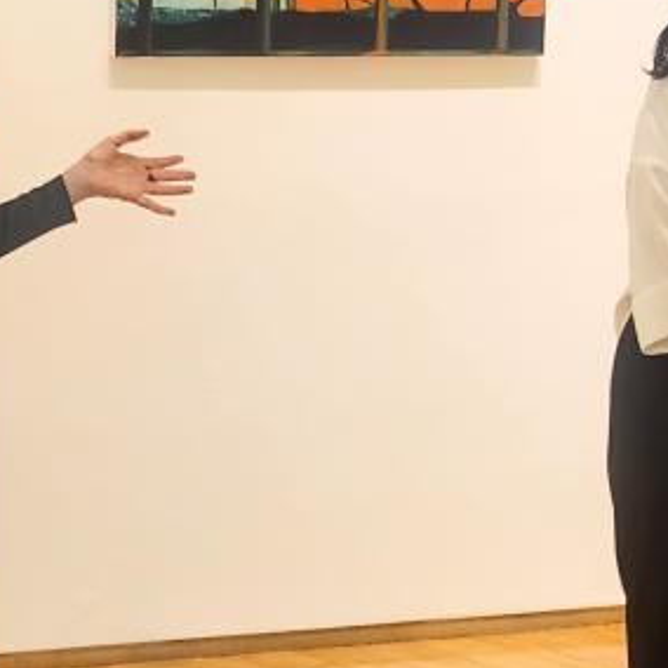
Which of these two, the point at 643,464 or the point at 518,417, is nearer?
the point at 643,464

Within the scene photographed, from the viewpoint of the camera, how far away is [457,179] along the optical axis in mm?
5861

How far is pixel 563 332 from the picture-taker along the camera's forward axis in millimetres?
6011

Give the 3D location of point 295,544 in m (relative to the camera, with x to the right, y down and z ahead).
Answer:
(-0.09, 0.50, 5.81)

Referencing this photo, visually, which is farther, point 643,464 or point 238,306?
point 238,306

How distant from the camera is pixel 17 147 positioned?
5440mm

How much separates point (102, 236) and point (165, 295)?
203 millimetres

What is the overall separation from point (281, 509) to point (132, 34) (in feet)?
3.86

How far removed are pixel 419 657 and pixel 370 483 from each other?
0.43 meters

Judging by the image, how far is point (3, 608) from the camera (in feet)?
18.2

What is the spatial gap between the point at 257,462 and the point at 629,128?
1.24 meters

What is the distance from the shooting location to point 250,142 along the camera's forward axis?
5643mm

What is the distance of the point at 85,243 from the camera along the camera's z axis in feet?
18.2

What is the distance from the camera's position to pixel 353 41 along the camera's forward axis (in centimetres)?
569

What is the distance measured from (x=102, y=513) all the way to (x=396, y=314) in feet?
2.80

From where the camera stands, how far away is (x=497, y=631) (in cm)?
600

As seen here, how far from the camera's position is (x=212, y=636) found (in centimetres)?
573

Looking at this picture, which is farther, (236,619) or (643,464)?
(236,619)

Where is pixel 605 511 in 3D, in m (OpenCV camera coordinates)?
(0.68, 0.44, 6.11)

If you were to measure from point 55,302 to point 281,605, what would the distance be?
917 millimetres

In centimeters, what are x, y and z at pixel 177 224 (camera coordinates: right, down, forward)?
(-36, -25, 561)
